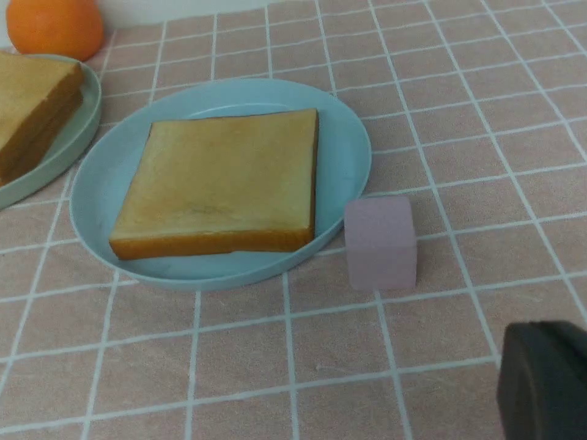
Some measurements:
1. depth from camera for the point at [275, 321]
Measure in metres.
0.286 m or so.
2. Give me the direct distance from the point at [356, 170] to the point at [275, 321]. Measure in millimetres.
Straight line: 117 mm.
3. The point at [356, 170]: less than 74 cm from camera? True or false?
true
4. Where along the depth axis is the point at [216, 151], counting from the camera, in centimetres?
Close to 36.5 cm.
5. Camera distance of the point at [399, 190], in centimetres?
It's about 34.2 cm away.
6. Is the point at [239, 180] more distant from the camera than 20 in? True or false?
false
